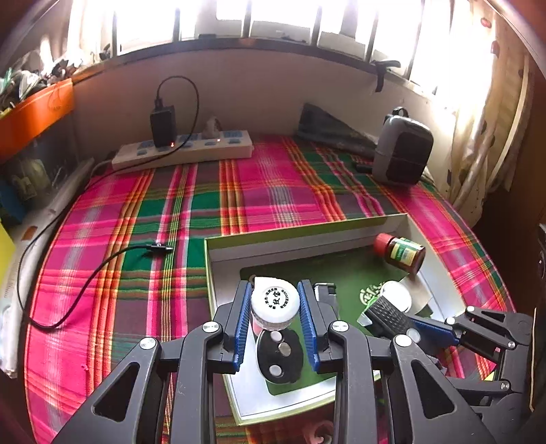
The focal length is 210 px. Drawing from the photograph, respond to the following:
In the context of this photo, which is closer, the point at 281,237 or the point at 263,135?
the point at 281,237

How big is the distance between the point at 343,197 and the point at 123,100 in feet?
1.511

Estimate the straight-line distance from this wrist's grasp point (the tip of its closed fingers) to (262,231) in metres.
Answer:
0.064

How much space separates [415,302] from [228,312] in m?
0.179

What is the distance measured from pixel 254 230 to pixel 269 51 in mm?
351

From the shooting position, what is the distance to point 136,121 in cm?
32.4

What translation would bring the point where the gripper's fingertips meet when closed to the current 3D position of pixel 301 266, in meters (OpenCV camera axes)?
(0.028, -0.001, 0.073)

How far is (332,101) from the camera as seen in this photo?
386 mm

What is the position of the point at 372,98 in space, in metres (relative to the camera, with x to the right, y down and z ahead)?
(0.238, -0.317, 0.384)

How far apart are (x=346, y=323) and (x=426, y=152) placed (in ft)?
1.222

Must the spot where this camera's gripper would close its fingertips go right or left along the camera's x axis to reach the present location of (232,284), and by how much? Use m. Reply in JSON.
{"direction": "left", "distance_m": 0.035}

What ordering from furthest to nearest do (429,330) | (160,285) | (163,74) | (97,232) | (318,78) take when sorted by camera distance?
(318,78)
(163,74)
(97,232)
(160,285)
(429,330)

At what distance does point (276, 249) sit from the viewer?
7.88 inches

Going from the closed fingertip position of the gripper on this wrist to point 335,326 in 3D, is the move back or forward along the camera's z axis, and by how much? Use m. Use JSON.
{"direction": "back", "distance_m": 0.055}

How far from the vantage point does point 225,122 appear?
0.385 m

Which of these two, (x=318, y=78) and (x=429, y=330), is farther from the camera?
(x=318, y=78)

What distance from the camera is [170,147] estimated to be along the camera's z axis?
0.306 meters

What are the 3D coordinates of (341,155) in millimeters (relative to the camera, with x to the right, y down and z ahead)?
(143, -158, 399)

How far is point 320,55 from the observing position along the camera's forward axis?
1.014 ft

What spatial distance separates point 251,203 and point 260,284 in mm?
161

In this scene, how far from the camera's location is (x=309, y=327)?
80mm

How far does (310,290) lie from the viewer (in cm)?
10.4

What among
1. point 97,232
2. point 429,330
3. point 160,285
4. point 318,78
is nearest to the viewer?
point 429,330

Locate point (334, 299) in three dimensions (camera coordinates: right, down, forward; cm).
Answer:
(5.4, 5.8, 17.1)

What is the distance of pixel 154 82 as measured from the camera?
282mm

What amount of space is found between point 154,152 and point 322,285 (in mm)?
322

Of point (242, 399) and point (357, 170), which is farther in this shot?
point (357, 170)
